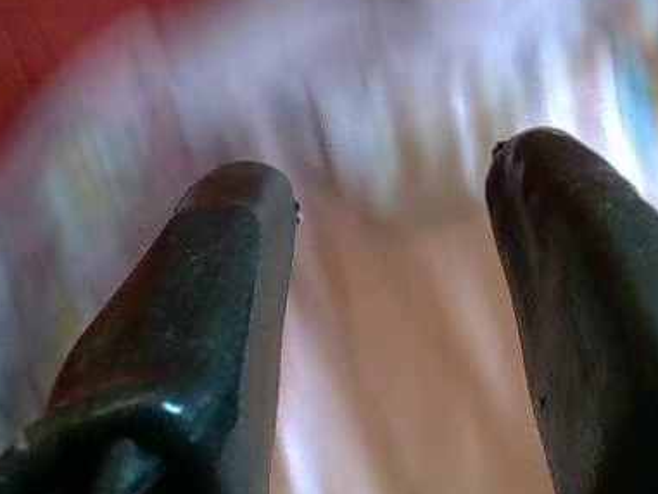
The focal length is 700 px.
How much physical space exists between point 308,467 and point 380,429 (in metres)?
0.04

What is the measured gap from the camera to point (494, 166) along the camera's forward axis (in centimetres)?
9.8

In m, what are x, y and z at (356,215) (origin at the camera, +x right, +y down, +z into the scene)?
(0.012, -0.013, 0.301)

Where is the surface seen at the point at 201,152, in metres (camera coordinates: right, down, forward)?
(-0.063, -0.046, 0.351)

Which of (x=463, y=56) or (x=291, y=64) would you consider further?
(x=291, y=64)

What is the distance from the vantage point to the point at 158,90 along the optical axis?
0.38 metres

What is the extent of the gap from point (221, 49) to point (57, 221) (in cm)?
12.8

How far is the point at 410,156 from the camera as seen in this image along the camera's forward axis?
286mm

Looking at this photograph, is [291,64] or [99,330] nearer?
[99,330]

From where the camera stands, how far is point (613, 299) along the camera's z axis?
60 mm

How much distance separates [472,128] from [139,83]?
0.20 metres

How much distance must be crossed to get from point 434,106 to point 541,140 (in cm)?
19.9

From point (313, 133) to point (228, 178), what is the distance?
0.23m

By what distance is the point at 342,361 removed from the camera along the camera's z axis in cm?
30.3

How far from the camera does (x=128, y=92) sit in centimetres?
37.9

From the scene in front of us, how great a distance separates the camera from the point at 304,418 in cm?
29.8

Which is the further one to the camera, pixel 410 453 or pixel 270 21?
pixel 270 21

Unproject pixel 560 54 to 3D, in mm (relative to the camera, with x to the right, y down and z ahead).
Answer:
(94, -78, 277)

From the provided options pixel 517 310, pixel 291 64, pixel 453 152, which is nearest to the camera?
pixel 517 310

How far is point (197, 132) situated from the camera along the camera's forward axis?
0.36 metres

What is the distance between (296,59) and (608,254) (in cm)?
30.3

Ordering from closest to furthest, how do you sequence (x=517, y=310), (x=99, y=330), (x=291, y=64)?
(x=99, y=330) < (x=517, y=310) < (x=291, y=64)

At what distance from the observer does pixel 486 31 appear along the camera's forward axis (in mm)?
347
